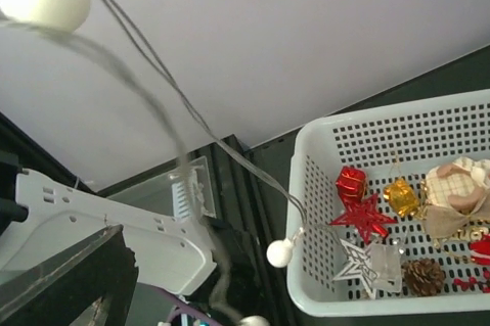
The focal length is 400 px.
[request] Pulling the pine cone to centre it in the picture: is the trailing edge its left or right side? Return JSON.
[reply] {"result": "right"}
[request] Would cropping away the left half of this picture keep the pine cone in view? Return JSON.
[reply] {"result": "yes"}
